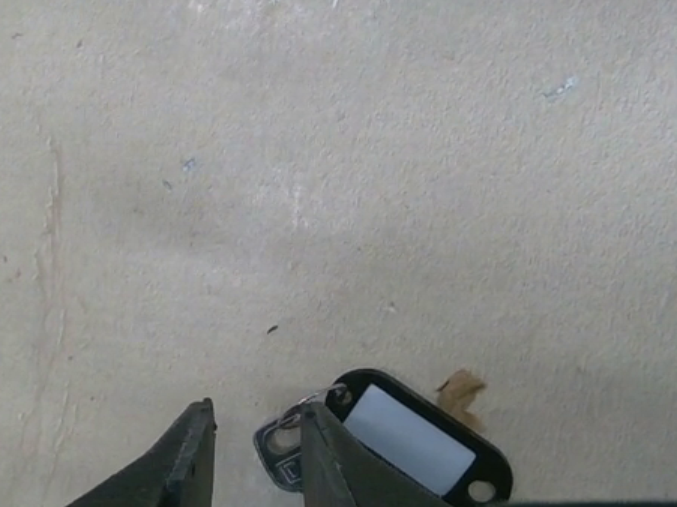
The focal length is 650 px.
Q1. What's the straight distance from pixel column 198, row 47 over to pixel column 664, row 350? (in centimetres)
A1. 13.2cm

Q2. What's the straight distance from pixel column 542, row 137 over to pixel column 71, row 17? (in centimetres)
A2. 12.8cm

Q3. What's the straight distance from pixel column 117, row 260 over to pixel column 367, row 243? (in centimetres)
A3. 7.0cm

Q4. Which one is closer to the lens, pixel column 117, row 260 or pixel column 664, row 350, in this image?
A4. Pixel column 664, row 350

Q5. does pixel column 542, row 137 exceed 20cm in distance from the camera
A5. No

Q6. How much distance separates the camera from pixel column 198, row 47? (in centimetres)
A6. 17.0cm

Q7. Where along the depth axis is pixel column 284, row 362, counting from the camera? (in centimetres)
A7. 16.6cm

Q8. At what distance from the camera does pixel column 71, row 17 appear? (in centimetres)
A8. 17.8cm

